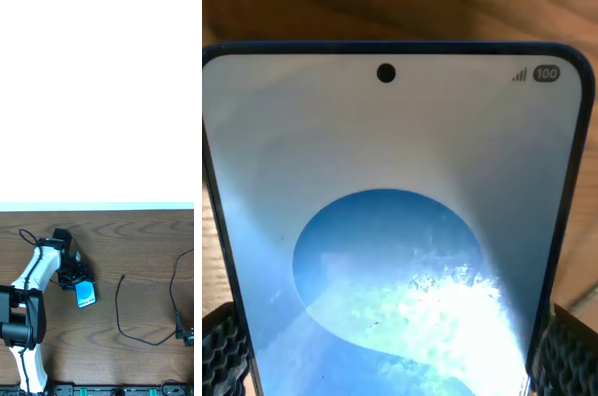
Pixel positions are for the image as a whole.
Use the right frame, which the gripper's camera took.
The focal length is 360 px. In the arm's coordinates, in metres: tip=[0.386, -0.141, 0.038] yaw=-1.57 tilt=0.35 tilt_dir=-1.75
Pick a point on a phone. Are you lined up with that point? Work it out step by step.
Phone: pixel (391, 209)
Where the gripper would land: (389, 324)
Error right in the image ≈ -0.001 m
Error up in the image ≈ 0.039 m
Image right, in the arm's axes = (cos(yaw), sin(yaw)) = (cos(-1.57), sin(-1.57)) = (0.001, -1.000)
Image up, in the arm's axes = (-sin(yaw), cos(yaw)) = (1.000, 0.001)
Move = error right * image right + error up * image up = -0.001 * (0.001, -1.000) + 0.039 * (1.000, 0.001) = (0.039, 0.001) m
New position = tip + move = (0.386, -0.141) + (0.039, 0.001) = (0.425, -0.140) m
Length of the move = sqrt(0.039^2 + 0.001^2) = 0.039 m
Lined up (within 0.02 m)? 0.039 >= 0.02, so no
